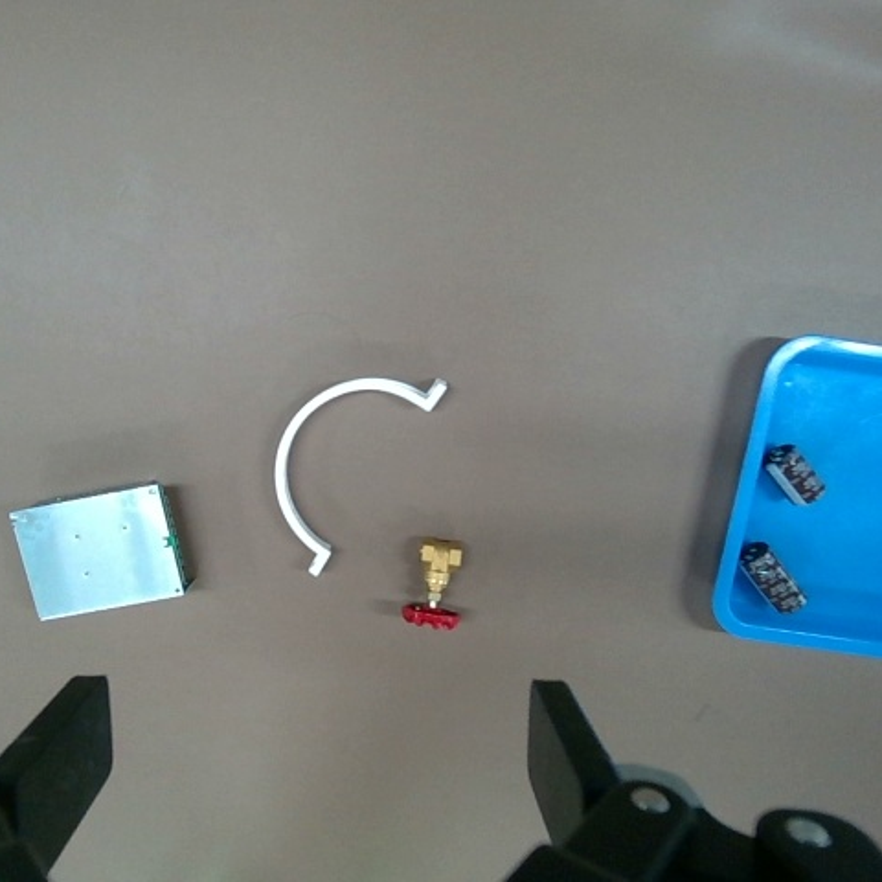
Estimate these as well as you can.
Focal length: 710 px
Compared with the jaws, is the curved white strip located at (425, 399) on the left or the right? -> right
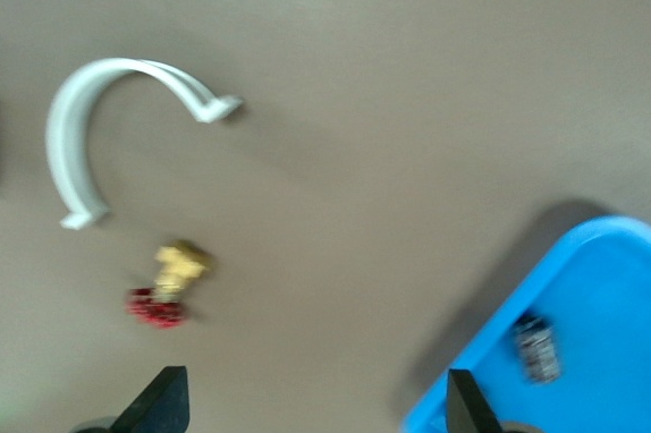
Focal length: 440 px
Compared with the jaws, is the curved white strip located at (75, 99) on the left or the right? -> left
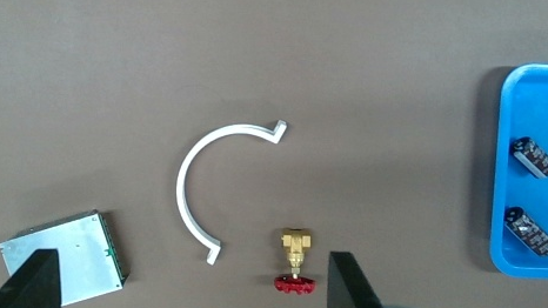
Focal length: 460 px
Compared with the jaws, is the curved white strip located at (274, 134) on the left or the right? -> right
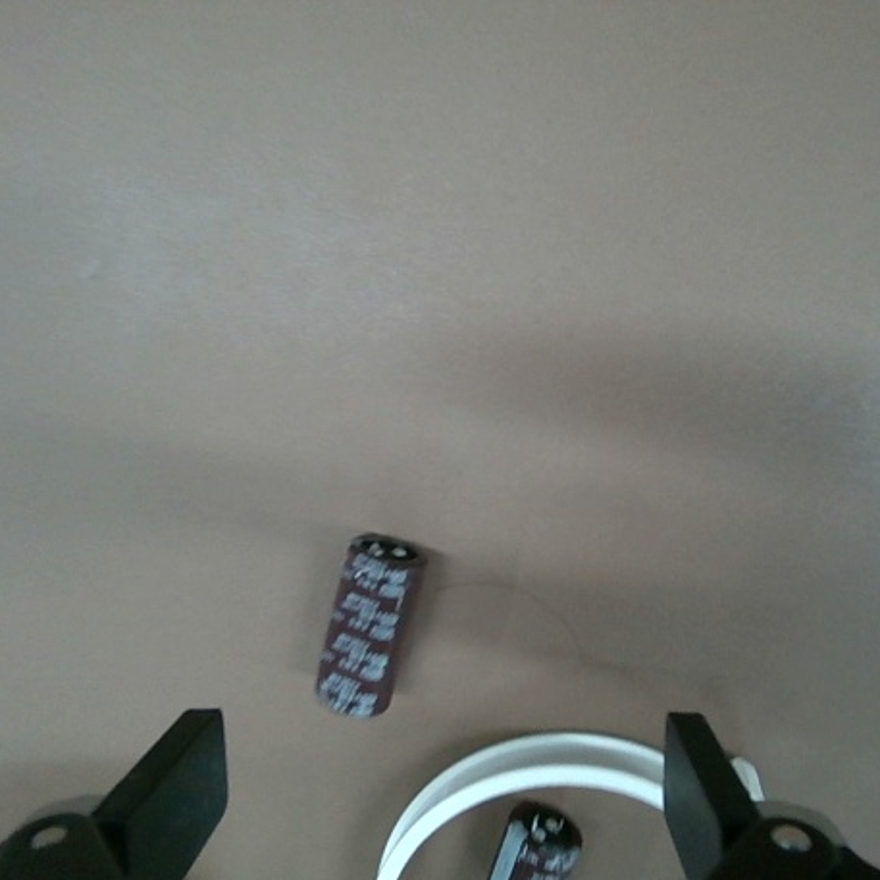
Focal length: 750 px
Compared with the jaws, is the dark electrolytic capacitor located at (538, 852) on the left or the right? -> right
